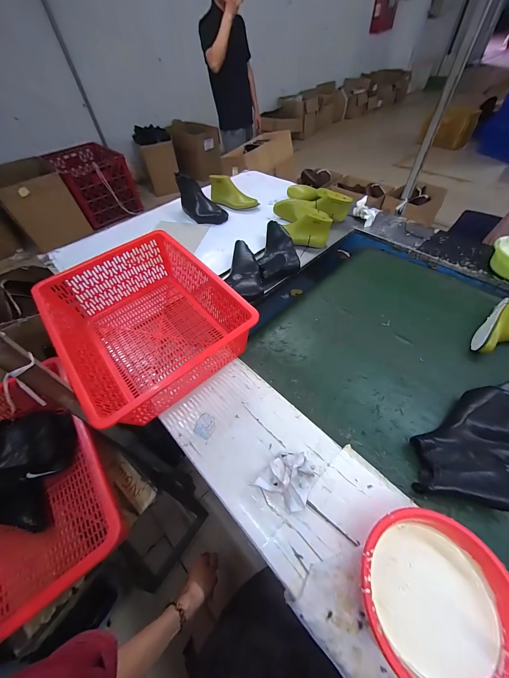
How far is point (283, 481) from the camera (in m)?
0.429
